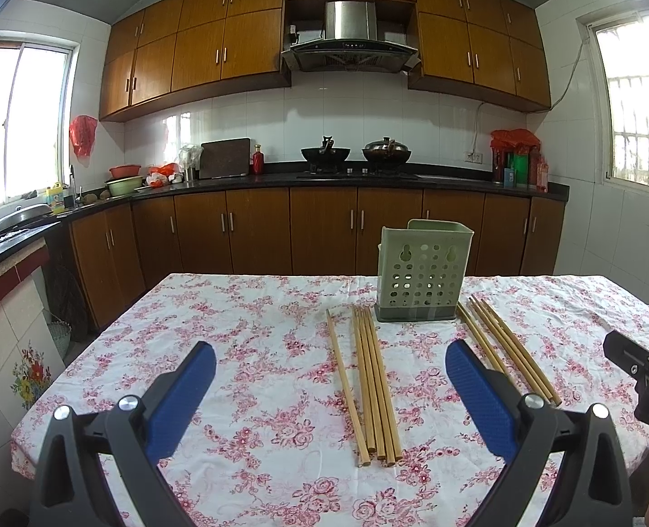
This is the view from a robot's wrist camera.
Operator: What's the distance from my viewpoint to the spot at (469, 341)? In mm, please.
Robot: roughly 346 millimeters
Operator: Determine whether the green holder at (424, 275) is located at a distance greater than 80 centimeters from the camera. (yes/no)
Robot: no
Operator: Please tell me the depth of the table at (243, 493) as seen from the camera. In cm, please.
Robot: roughly 15.8 centimeters
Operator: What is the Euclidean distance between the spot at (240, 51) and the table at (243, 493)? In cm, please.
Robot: roughly 207.9 centimeters
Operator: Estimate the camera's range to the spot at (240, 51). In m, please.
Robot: roughly 1.394 meters
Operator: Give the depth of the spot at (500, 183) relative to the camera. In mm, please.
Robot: roughly 1760 millimeters
